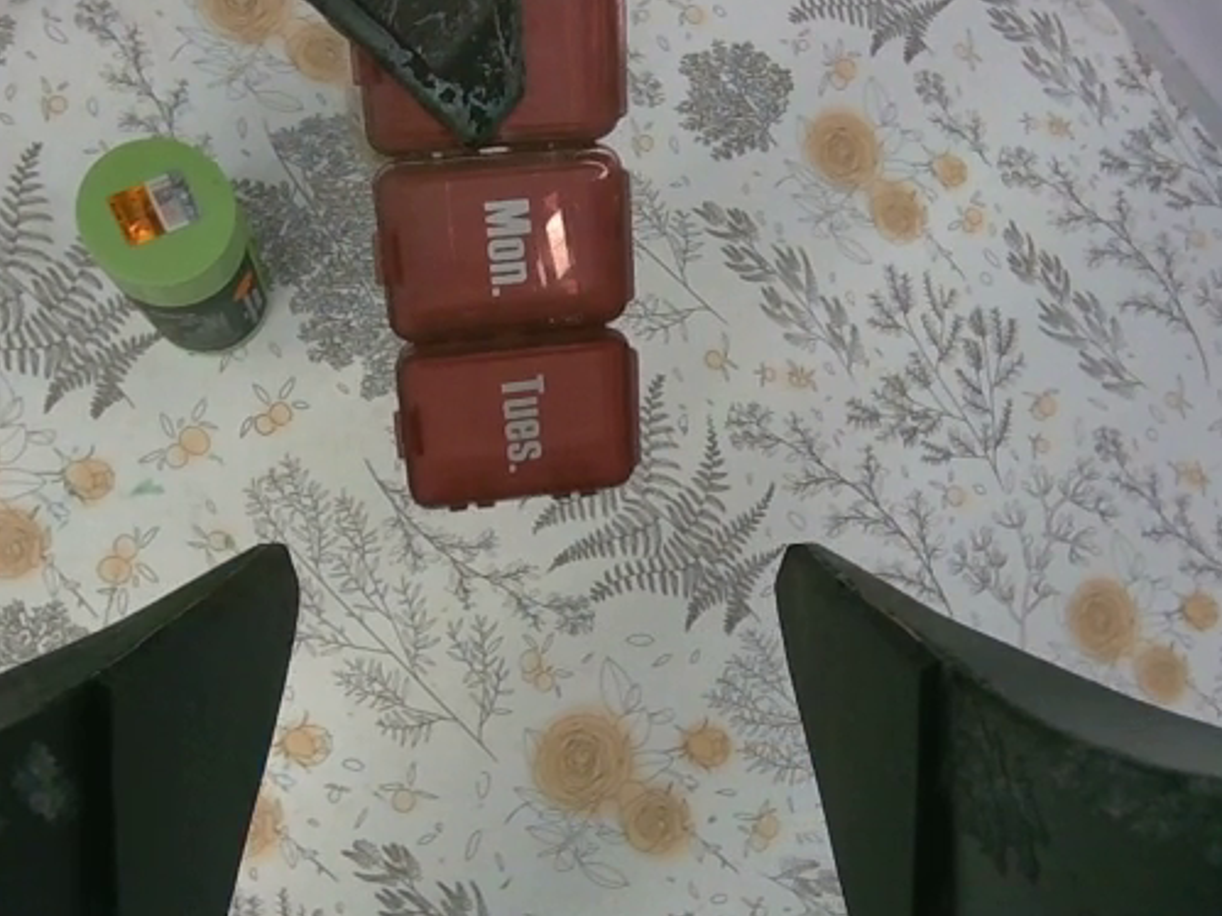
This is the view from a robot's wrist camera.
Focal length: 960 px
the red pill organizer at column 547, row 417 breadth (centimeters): 2.6
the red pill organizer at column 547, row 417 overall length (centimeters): 4.0
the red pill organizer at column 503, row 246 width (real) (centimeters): 2.7
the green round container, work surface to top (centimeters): 10.7
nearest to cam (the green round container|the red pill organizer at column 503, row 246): red pill organizer
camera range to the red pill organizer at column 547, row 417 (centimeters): 15.8
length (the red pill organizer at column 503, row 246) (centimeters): 4.1
